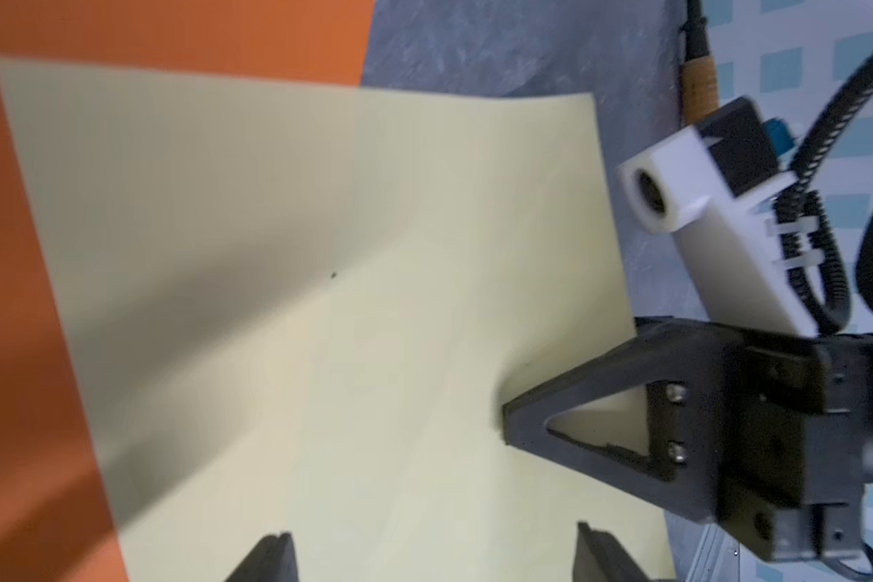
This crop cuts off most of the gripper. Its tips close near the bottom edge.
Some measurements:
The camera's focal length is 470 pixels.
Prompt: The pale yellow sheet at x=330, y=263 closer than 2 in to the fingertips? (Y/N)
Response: N

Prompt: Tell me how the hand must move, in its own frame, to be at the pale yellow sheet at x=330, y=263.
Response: left: 1.1 in, up: 1.5 in, forward: 2.3 in

